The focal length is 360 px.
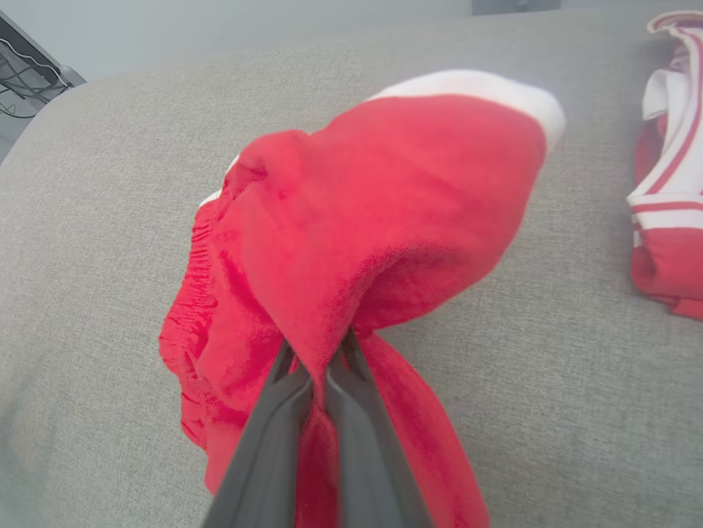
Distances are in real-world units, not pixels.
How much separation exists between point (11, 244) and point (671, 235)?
54.3 cm

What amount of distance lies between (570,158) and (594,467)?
0.159m

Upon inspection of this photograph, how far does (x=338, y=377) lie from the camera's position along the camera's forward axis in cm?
7.5

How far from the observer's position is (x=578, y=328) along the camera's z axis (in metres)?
0.176

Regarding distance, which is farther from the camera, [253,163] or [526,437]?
[526,437]

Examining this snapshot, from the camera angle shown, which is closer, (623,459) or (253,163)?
(253,163)

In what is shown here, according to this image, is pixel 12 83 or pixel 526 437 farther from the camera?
pixel 12 83

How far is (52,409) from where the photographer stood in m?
0.254

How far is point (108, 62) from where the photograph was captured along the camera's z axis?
32.21 inches

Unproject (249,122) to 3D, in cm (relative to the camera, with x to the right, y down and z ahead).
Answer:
(-8.8, -12.1, 31.2)

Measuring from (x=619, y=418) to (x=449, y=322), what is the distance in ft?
0.265

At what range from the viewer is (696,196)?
163 mm

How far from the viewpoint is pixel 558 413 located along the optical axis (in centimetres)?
16.4

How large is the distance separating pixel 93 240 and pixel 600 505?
394mm

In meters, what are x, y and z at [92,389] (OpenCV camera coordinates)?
(-0.195, 0.094, 0.245)

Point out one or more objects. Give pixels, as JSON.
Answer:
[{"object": "shorts", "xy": [358, 220]}]

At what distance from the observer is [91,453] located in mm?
230

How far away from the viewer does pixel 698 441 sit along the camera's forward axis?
14.8cm
